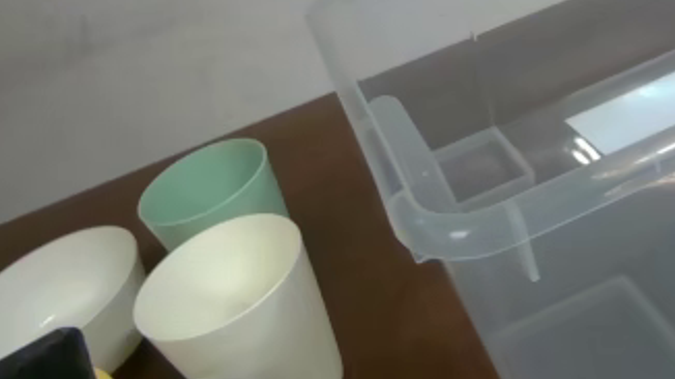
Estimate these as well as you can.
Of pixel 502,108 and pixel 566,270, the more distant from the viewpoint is pixel 502,108.
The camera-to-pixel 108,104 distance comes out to 24.3 inches.
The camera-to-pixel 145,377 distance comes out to 16.2 inches.
